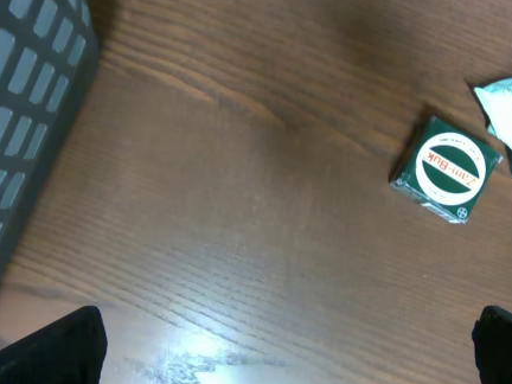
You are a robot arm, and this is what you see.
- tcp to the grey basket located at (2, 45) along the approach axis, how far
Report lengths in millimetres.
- 137 millimetres
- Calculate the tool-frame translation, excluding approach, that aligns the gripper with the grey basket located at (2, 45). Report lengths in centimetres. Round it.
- left by 14 centimetres, then up by 5 centimetres
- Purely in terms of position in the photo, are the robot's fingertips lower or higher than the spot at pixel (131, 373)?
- higher
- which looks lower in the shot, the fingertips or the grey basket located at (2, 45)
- the fingertips
